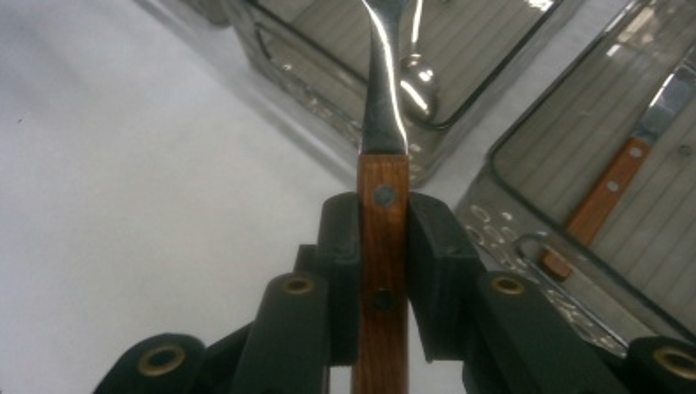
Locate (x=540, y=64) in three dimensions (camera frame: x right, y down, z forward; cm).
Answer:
(12.7, -8.8, 25.2)

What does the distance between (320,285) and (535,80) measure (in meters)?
0.24

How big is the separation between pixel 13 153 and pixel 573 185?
358 mm

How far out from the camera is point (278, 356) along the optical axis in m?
0.05

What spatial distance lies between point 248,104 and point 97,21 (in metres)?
0.14

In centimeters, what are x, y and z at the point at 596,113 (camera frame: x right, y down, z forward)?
(15.6, -5.2, 23.9)

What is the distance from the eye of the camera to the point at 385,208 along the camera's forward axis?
0.278 feet

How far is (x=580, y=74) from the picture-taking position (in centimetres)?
24.8

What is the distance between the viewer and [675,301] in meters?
0.20

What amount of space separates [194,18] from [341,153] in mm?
157

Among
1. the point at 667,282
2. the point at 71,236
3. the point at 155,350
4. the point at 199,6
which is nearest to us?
the point at 155,350

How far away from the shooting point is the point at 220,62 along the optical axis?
0.876 ft

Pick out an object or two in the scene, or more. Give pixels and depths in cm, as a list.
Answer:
- wooden-handled knife [635,162]: 21.7 cm
- fork [382,241]: 8.6 cm

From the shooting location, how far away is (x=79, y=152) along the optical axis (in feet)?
0.82

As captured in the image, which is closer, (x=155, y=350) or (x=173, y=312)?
(x=155, y=350)

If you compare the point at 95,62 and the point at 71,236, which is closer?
the point at 71,236

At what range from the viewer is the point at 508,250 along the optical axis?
19.2 centimetres

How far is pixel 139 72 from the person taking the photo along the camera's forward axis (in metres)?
0.27
